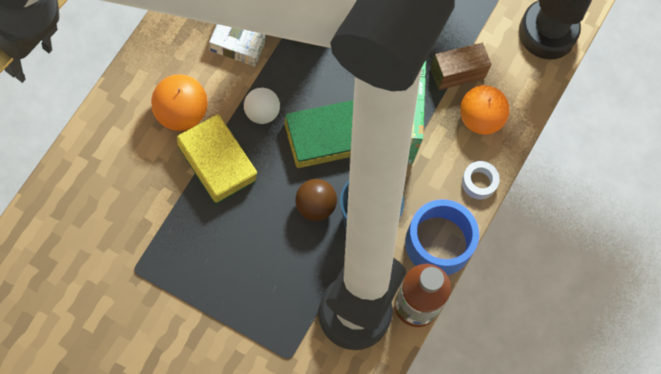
[INFO] camera depth of the point at 567,152: 2.9 m
[INFO] range to the bottle at 422,295: 1.7 m
[INFO] the bottle at 422,295 distance from the sponge at 320,133: 0.3 m
[INFO] the point at 3,245 to the point at 149,75 dist: 0.3 m
[INFO] depth reading for the sponge at 320,133: 1.9 m
